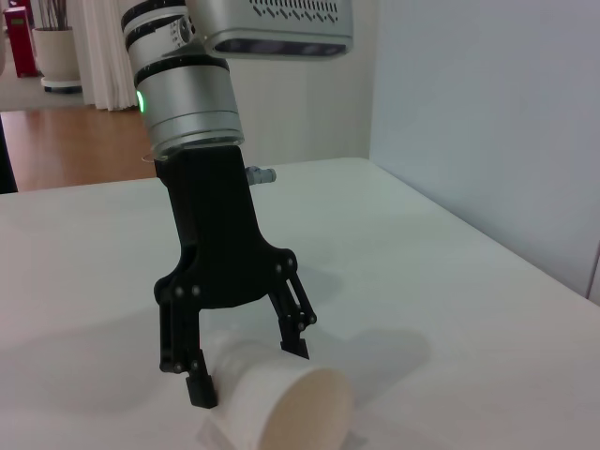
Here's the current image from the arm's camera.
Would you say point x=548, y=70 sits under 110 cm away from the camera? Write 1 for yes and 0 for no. 1
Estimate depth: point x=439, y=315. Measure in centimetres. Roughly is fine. Approx. 49 cm
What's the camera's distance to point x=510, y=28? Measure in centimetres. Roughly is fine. Approx. 57 cm
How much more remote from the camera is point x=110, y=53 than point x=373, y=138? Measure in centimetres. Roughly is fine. Approx. 221 cm
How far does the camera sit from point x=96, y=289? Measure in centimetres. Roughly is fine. Approx. 51 cm
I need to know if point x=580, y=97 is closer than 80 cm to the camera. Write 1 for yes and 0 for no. 1
